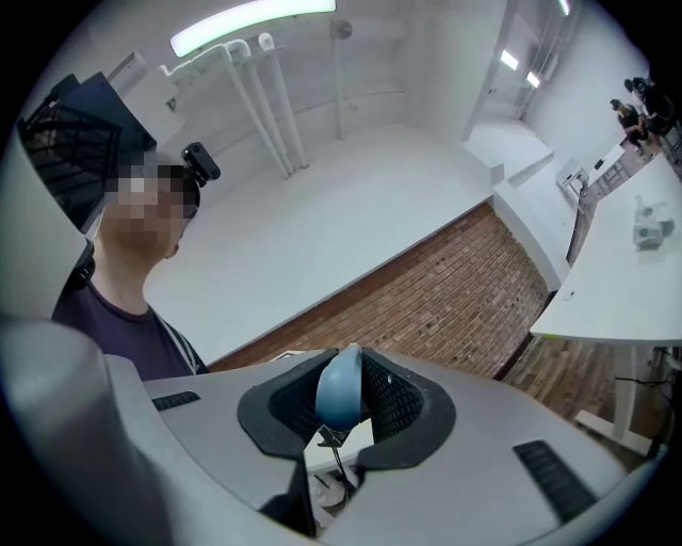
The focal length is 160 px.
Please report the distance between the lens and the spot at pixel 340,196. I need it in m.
1.33
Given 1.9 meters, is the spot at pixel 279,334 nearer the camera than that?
yes
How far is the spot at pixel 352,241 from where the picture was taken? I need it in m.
1.18
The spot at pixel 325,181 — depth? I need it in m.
1.40
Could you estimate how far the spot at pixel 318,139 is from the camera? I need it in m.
1.54
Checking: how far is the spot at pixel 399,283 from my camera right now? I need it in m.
1.18
